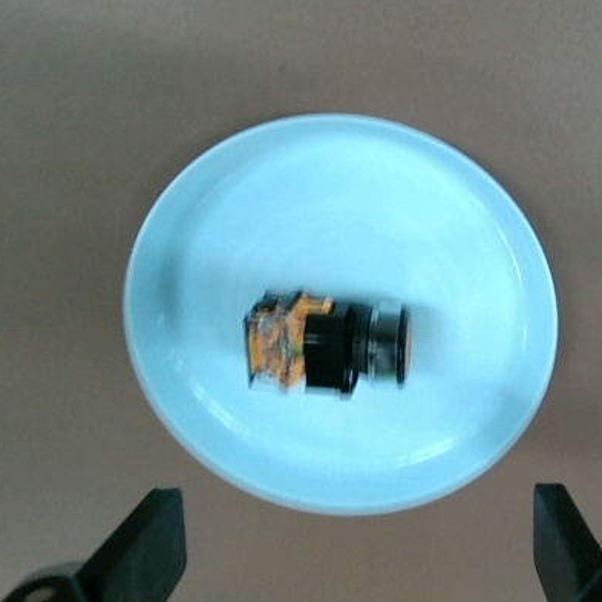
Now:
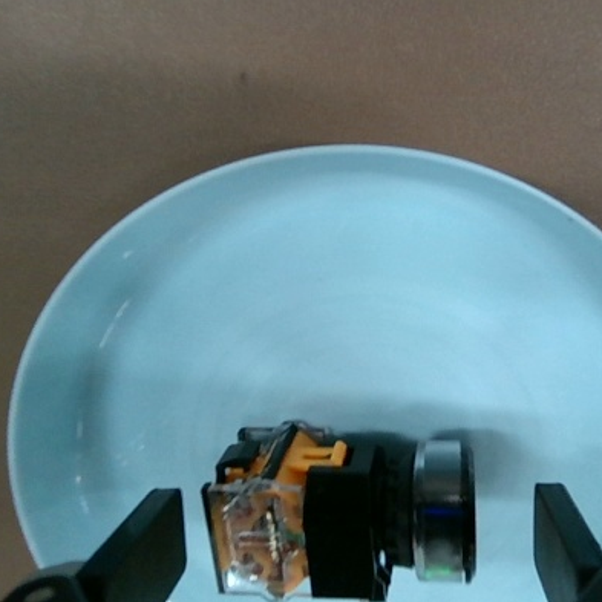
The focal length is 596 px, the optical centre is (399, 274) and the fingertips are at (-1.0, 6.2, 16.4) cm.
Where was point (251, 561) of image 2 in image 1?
[271, 362]
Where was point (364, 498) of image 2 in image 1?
[340, 332]
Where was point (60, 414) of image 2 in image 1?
[154, 277]
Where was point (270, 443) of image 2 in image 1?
[284, 298]
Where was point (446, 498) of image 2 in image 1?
[389, 332]
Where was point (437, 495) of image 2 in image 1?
[384, 333]
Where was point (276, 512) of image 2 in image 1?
[287, 336]
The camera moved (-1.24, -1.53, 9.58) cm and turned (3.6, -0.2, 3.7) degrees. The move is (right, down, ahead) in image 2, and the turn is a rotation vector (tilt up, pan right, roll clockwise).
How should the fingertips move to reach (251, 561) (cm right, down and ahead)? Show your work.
Match in image 1: (271, 362)
Lens distortion: small
Without the rotation = (271, 362) rotated by (-3.6, 0.2, -3.7) degrees = (279, 409)
Shift in y = 409 − 561 = -152 px
Pixels from centre = 409 − 274 = 135 px
Depth = (focal length × move down − pixels from centre × move ahead) ÷ shift = (596 × (-1.53) − 135 × 9.58) ÷ (-152) = (-911.88 − 1293.3) ÷ (-152) = -2205.18 ÷ (-152) = 14.5 cm
Right of the camera = (x − centre x) × depth ÷ focal length = (251 − 399) × 14.5 ÷ 596 = -3.6 cm
Down from the camera = (y − centre y) × depth ÷ focal length = (561 − 274) × 14.5 ÷ 596 = 7.0 cm
From the fingertips = (right, down, depth) − fingertips = (-3.6, 7.0, 14.5) − (-1.0, 6.2, 16.4) = (-2.6, 0.8, -1.9) cm
Between the fingers? maybe
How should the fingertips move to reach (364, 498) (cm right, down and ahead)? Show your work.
Match in image 1: (340, 332)
Lens distortion: small
Without the rotation = (340, 332) rotated by (-3.6, 0.2, -3.7) degrees = (347, 374)
Shift in y = 374 − 498 = -124 px
Pixels from centre = 374 − 274 = 100 px
Depth = (focal length × move down − pixels from centre × move ahead) ÷ shift = (596 × (-1.53) − 100 × 9.58) ÷ (-124) = (-911.88 − 958) ÷ (-124) = -1869.88 ÷ (-124) = 15.1 cm
Right of the camera = (x − centre x) × depth ÷ focal length = (364 − 399) × 15.1 ÷ 596 = -0.9 cm
Down from the camera = (y − centre y) × depth ÷ focal length = (498 − 274) × 15.1 ÷ 596 = 5.7 cm
From the fingertips = (right, down, depth) − fingertips = (-0.9, 5.7, 15.1) − (-1.0, 6.2, 16.4) = (0.1, -0.5, -1.3) cm
Between the fingers? yes
